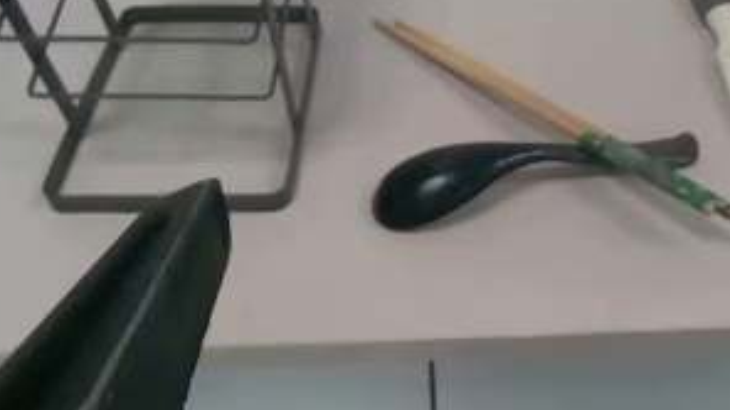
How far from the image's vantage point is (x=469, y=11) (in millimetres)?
488

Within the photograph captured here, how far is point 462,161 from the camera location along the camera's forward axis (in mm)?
363

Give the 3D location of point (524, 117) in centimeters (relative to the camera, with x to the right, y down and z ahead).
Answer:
(8.3, -4.6, 41.6)

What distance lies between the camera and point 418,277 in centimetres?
35.1

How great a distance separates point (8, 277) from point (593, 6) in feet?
1.154

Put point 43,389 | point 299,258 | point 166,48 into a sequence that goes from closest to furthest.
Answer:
point 43,389 < point 299,258 < point 166,48

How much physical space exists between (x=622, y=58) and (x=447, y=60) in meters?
0.102

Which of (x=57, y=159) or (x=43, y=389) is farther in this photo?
(x=57, y=159)

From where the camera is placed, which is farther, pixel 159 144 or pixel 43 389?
pixel 159 144

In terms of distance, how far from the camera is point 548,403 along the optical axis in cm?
40.3

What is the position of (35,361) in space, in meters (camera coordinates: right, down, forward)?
(-0.035, 0.017, 0.091)

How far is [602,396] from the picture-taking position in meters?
0.400

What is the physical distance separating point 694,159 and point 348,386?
0.204m

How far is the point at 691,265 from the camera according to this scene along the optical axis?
34.6 cm

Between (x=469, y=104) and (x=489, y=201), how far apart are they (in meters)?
0.069

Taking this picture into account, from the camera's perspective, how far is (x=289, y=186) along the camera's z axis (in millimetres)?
385

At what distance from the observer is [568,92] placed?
17.02 inches

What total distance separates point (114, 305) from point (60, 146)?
33.4 centimetres

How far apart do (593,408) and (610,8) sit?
24.2cm

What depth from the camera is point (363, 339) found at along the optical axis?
13.10 inches

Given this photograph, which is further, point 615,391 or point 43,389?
point 615,391

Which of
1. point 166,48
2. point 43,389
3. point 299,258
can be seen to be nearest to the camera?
point 43,389

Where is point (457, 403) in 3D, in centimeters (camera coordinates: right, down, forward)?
(4.7, 10.0, 40.3)
